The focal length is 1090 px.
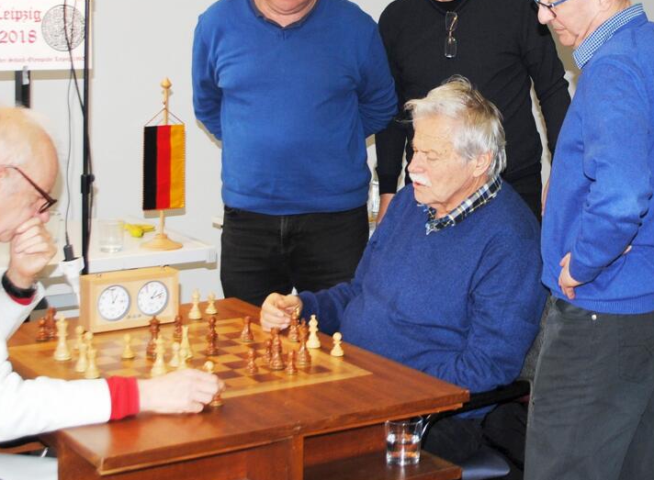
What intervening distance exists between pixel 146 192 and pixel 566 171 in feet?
5.42

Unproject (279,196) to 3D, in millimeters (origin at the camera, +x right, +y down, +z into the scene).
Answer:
(-148, -135, 3400)

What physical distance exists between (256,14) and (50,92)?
4.68 feet

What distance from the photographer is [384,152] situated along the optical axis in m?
3.68

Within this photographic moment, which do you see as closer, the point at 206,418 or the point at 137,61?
the point at 206,418

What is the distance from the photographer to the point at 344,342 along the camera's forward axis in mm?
2626

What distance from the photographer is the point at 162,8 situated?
15.4 ft

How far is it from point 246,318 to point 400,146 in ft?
4.18

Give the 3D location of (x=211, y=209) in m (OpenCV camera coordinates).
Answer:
(-0.53, -0.14, 5.04)

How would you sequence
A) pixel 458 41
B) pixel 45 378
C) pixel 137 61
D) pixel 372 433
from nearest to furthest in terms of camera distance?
pixel 45 378, pixel 372 433, pixel 458 41, pixel 137 61

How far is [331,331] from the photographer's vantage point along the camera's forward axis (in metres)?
2.84

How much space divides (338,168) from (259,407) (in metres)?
1.51

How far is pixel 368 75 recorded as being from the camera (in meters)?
3.49

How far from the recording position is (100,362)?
7.43 feet

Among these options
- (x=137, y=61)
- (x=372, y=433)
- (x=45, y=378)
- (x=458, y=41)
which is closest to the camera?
(x=45, y=378)

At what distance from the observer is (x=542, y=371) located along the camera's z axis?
231 cm

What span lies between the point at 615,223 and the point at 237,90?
5.39ft

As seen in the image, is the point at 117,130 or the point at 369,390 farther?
the point at 117,130

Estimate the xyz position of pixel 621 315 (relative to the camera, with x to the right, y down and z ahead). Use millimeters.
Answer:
(589, 151, 2215)

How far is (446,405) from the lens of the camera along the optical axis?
7.08ft

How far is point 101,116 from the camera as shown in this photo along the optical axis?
15.2 feet

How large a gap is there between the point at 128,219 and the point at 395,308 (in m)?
1.76

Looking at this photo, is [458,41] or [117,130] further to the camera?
[117,130]
